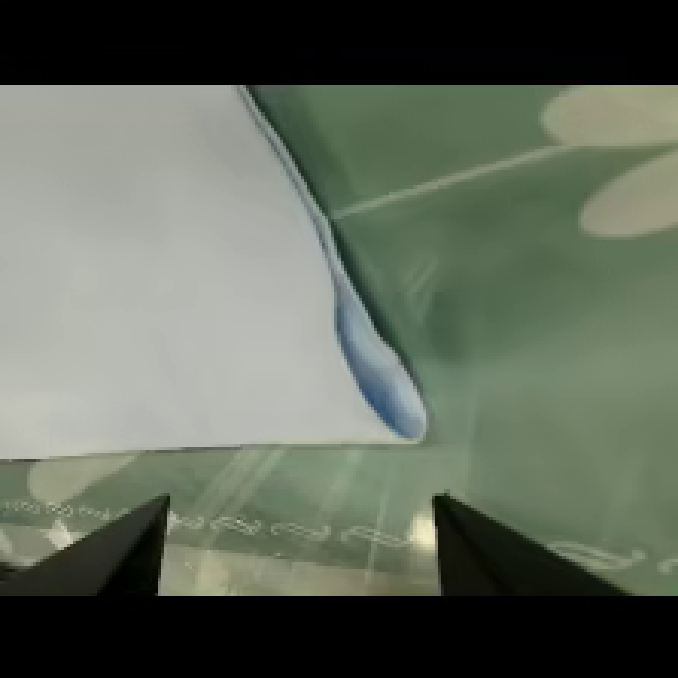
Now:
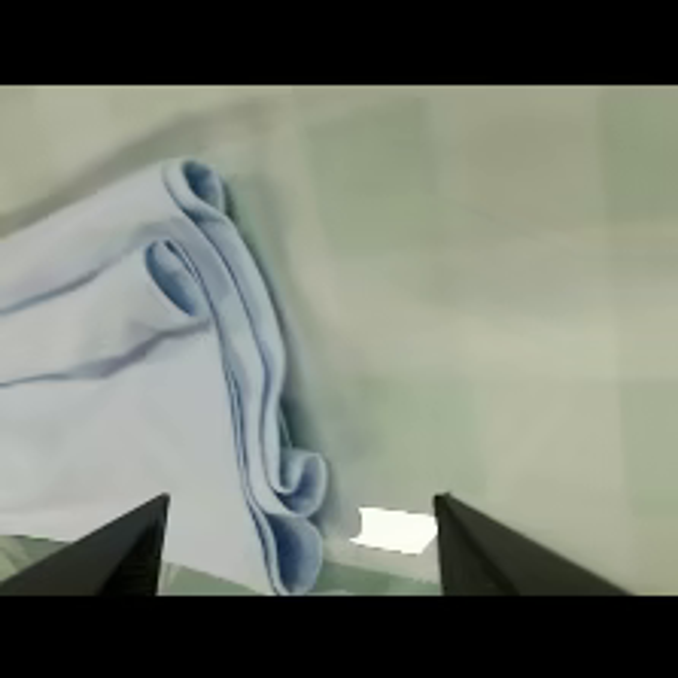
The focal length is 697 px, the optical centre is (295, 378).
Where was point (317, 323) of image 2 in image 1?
out of view
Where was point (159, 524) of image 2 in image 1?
on the gripper
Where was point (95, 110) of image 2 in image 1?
out of view
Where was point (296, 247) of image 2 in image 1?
out of view
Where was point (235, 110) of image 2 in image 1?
out of view
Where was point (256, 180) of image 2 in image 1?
out of view
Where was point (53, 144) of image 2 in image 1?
out of view
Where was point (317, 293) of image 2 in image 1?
out of view
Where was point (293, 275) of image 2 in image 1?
out of view
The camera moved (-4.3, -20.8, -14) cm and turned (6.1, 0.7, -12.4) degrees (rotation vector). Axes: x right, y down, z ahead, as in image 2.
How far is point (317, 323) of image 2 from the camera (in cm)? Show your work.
Same point in image 1: out of view, so can't triangulate
Depth by eye ≈ 24.2 cm
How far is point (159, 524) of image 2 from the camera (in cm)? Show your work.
Same point in image 1: it moves with the camera, so can't triangulate
Depth by eye ≈ 18.3 cm
